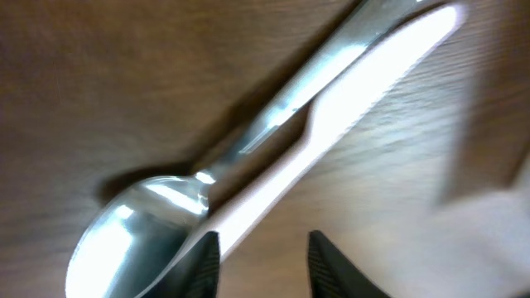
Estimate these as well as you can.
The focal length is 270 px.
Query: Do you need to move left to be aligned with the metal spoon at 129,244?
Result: yep
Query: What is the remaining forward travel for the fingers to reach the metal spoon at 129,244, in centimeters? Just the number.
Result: 0.8
